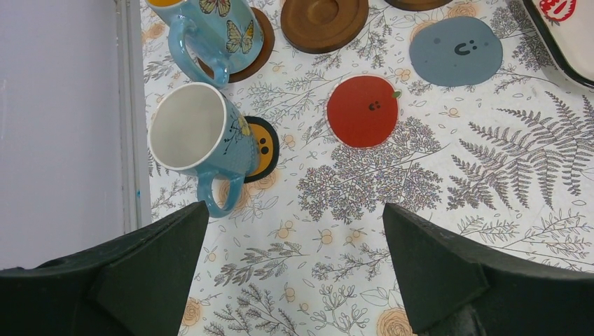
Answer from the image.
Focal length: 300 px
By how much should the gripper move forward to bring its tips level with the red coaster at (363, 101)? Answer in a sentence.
Along where the gripper points, the separation between its tips and the red coaster at (363, 101) is 19.1 cm.
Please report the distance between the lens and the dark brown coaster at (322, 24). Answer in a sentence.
From the viewpoint of this photo, the dark brown coaster at (322, 24) is 36.6 cm away.
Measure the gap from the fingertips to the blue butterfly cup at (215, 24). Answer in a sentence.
Right now, the blue butterfly cup at (215, 24) is 24.0 cm from the gripper tips.
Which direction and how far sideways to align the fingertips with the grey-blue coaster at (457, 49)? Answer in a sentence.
The lateral move that lines the hand up with the grey-blue coaster at (457, 49) is 17.0 cm right.
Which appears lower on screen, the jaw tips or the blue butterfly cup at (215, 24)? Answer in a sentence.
In the photo, the jaw tips appear lower than the blue butterfly cup at (215, 24).
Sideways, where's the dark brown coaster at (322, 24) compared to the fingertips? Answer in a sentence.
The left/right gap between the gripper fingers and the dark brown coaster at (322, 24) measures 3.1 cm right.
